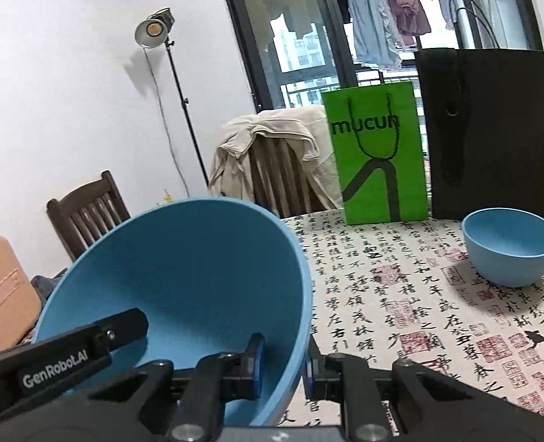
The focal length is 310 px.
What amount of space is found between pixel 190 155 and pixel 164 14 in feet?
3.088

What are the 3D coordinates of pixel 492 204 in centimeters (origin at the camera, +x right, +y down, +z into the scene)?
(42.5, -4.9, 49.9)

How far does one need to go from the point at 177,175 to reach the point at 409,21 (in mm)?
2794

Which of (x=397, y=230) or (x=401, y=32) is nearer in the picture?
(x=397, y=230)

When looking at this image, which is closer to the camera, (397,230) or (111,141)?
(397,230)

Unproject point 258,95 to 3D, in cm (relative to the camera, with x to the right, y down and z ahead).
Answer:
(-9.1, -85.4, 199.5)

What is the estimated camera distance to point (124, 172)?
1458 mm

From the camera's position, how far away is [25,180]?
0.819 m

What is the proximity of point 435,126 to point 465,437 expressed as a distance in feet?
1.920

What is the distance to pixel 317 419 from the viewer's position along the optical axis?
0.840 feet

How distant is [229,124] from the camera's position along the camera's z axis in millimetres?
1332

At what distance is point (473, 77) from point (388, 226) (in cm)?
34.8

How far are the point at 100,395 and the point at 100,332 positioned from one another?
0.073 metres

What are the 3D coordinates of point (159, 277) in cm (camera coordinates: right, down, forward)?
(-7.0, 3.4, 18.5)

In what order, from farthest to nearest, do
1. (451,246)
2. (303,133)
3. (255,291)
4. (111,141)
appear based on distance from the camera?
(111,141)
(303,133)
(451,246)
(255,291)

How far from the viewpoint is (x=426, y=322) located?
0.338m

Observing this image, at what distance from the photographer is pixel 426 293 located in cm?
38.7

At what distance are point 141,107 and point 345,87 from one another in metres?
1.311

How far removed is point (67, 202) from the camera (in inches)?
38.21

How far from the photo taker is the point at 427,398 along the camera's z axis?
0.059m

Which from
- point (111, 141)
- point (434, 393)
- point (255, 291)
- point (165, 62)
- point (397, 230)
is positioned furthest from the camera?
point (165, 62)

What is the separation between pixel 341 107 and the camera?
0.564 m

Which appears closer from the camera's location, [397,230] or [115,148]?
[397,230]
